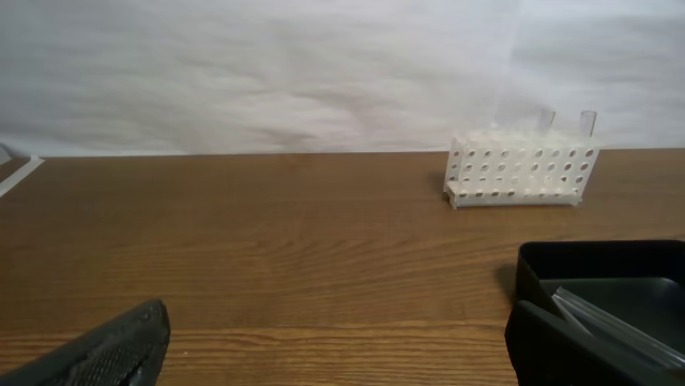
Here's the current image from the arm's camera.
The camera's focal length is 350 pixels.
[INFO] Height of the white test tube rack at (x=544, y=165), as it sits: 0.09 m
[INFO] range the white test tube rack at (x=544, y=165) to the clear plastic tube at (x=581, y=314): 0.21 m
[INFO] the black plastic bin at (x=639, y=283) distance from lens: 0.34 m
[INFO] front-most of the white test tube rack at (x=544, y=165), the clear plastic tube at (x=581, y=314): The clear plastic tube
